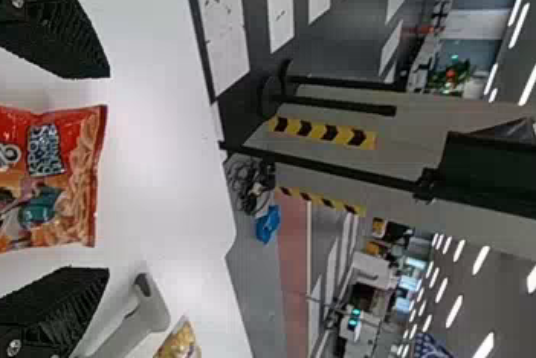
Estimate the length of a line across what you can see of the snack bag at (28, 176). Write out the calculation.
Real span ≈ 13.2 cm
Opposite edges: (26, 246), (31, 113)
Span in pixels = sqrt((31 - 26)^2 + (246 - 113)^2) = 133 px
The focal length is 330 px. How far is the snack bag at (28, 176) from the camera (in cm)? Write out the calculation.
Distance from the camera = focal length * real span / span in pixels = 330 * 13.2 / 133 = 32.8 cm
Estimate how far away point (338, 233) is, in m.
6.420
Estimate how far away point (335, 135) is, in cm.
231.3
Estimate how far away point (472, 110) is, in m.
2.318
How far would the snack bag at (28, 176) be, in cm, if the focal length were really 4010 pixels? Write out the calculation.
Distance from the camera = focal length * real span / span in pixels = 4010 * 13.2 / 133 = 398.0 cm
